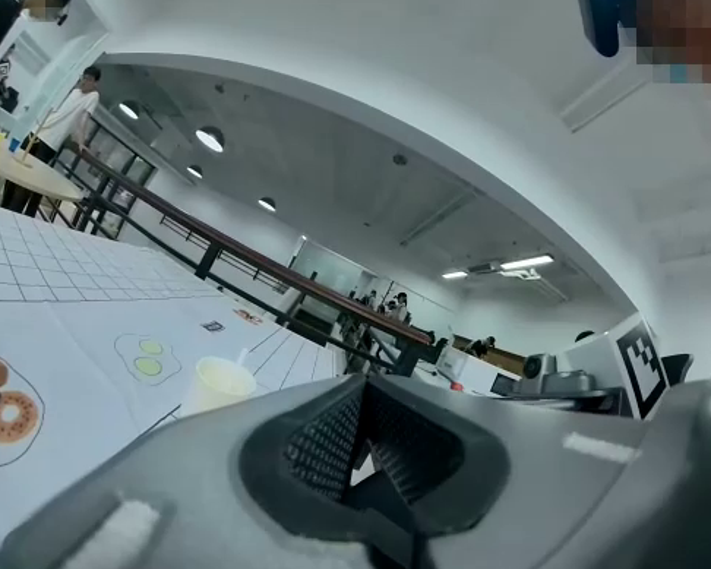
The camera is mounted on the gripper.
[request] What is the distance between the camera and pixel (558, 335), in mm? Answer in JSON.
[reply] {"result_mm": 3607}
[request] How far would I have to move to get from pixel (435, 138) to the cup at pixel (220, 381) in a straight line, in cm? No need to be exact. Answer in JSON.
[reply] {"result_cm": 157}
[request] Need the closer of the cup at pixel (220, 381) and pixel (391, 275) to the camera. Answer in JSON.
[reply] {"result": "cup at pixel (220, 381)"}
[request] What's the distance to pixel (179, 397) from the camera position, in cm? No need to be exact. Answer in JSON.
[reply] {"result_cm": 26}
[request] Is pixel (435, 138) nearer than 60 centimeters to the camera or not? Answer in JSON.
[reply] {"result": false}
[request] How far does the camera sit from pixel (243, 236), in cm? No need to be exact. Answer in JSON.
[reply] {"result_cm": 564}
